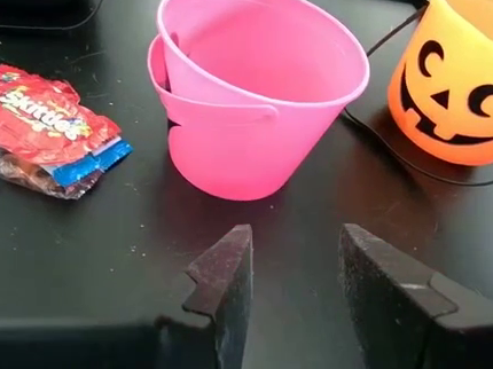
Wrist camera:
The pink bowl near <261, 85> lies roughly 253 mm from the fingertips.
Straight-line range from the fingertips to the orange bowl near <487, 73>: 291 mm.
